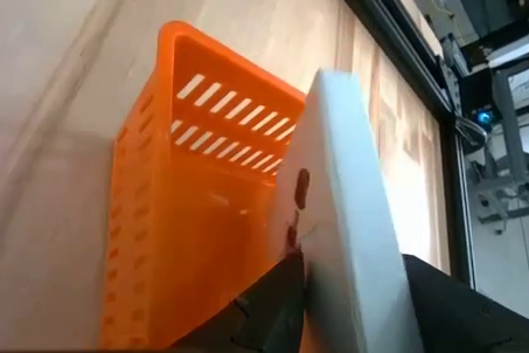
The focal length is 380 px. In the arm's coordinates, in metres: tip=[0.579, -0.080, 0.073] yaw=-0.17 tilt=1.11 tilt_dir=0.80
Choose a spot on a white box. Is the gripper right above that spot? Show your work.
White box: pixel (352, 222)
Where the gripper would land: (202, 310)
Gap right in the picture ≈ -0.022 m (as if seen from straight overhead; perspective puts the point's pixel right of the landing spot)
Gap up in the picture ≈ 0.003 m
Picture right, in the arm's axes = (cos(yaw), sin(yaw)) = (cos(-0.17), sin(-0.17)) = (0.986, -0.169)
Picture up, in the arm's axes = (-sin(yaw), cos(yaw)) = (0.169, 0.986)
Move = gap right × picture right + gap up × picture up = -0.022 × (0.986, -0.169) + 0.003 × (0.169, 0.986) = (-0.021, 0.007) m
Target = tip + move = (0.579, -0.080) + (-0.021, 0.007) = (0.558, -0.073) m
Distance to move = √((-0.021)² + 0.007²) = 0.022 m
Lined up (within 0.02 m)? 0.022 ≥ 0.02, so no
